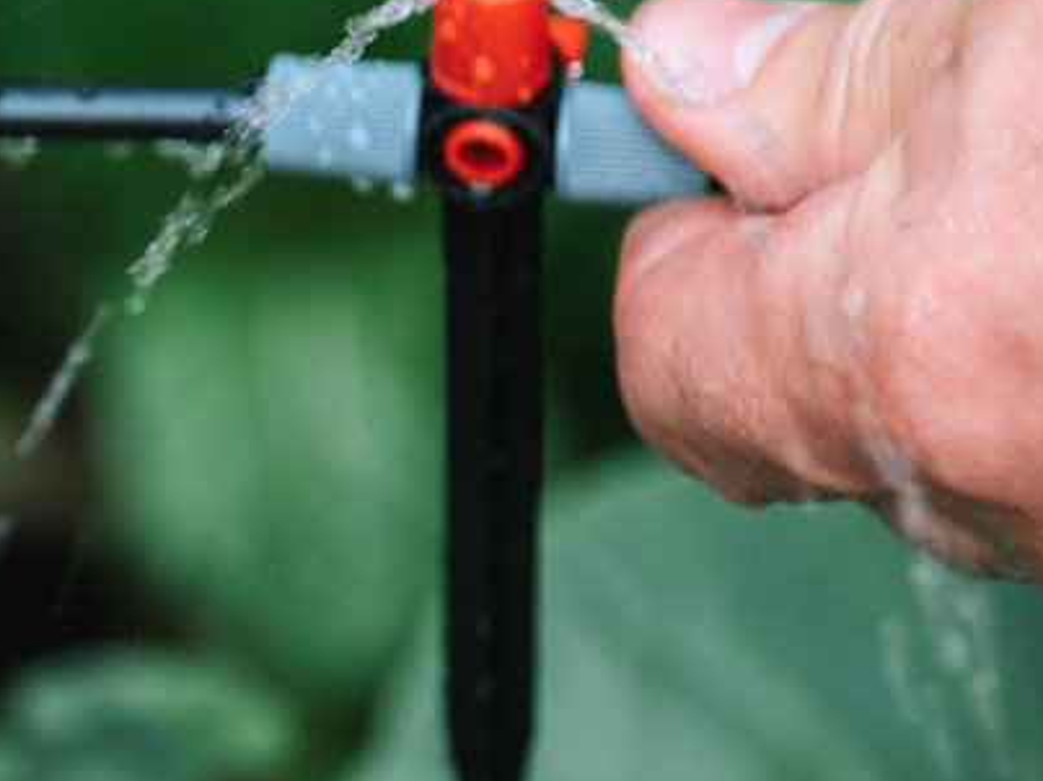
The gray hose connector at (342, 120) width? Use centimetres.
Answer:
Approximately 1.5 cm
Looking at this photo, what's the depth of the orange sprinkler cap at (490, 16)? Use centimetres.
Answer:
Approximately 38.5 cm
